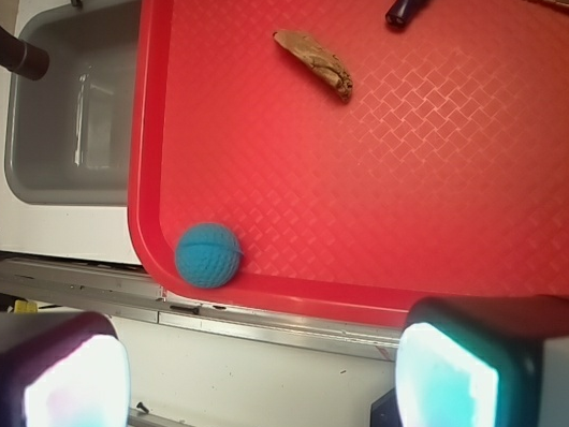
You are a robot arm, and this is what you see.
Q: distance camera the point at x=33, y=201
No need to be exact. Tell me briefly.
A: About 11 inches.
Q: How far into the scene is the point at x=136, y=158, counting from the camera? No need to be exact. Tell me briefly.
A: 10 inches or so.
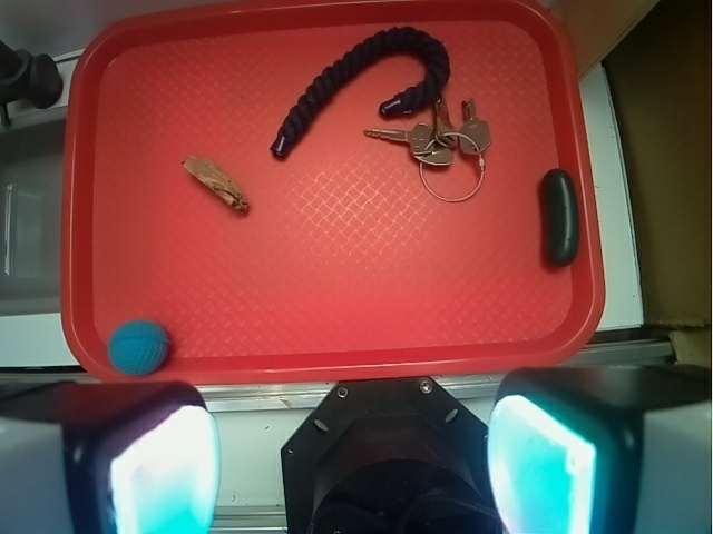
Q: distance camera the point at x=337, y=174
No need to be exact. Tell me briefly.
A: About 12 inches.
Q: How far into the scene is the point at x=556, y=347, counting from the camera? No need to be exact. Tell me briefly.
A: 11 inches or so.
